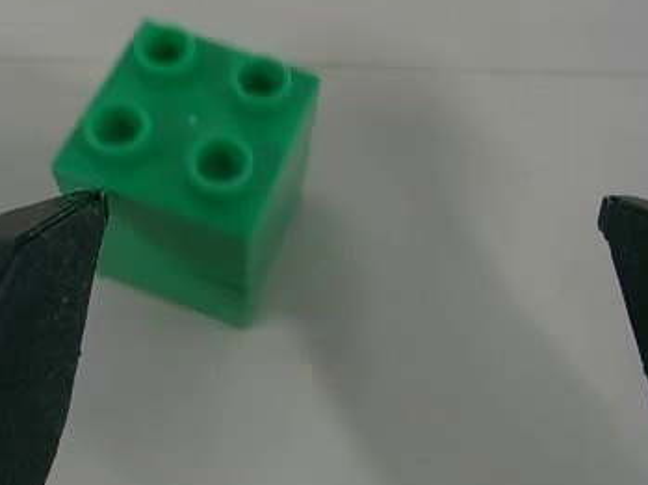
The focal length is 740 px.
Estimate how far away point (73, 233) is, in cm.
8.9
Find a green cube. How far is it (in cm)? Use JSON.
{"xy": [194, 136], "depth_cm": 12.2}
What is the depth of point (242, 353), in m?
0.140
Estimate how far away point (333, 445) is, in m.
0.132
